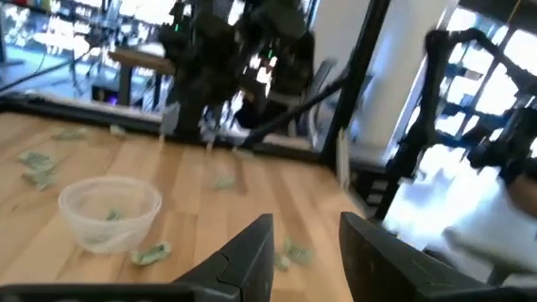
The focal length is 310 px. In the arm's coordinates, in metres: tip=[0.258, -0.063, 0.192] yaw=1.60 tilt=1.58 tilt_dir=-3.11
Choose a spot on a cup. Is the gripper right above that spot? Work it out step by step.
Cup: at (111, 210)
Going straight down, the gripper lands: below the picture
Offset right in the picture ≈ -0.198 m
Offset up in the picture ≈ 0.259 m
Picture right, in the arm's axes = (cos(yaw), sin(yaw)) = (cos(1.60), sin(1.60)) = (-0.029, 1.000)
Picture up, in the arm's axes = (-sin(yaw), cos(yaw)) = (-1.000, -0.029)
Move = offset right × picture right + offset up × picture up = -0.198 × (-0.029, 1.000) + 0.259 × (-1.000, -0.029) = (-0.253, -0.206) m
Goal = tip + move = (0.258, -0.063) + (-0.253, -0.206) = (0.005, -0.269) m
Distance to move = √((-0.253)² + (-0.206)²) = 0.326 m
Lined up (within 0.02 m)? 0.326 ≥ 0.02, so no
